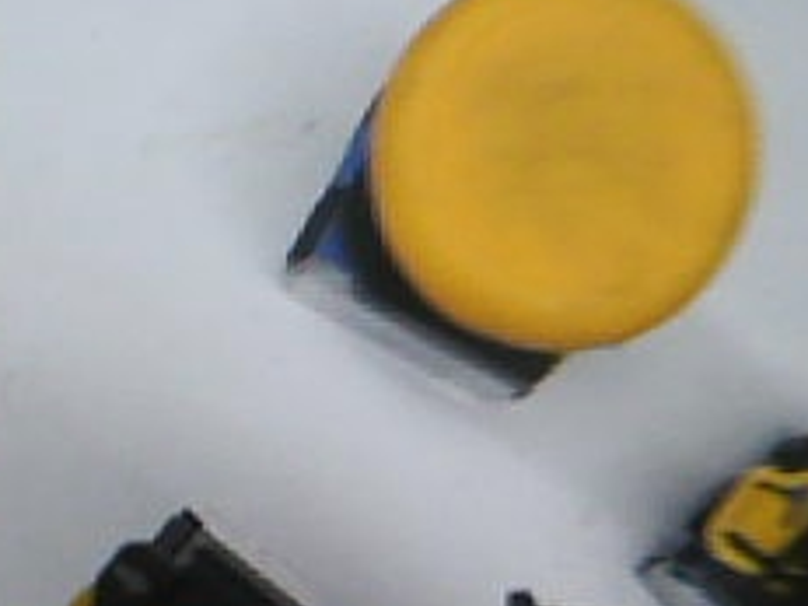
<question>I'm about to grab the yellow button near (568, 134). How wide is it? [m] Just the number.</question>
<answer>0.038</answer>
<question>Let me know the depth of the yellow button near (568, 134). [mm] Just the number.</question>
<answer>164</answer>
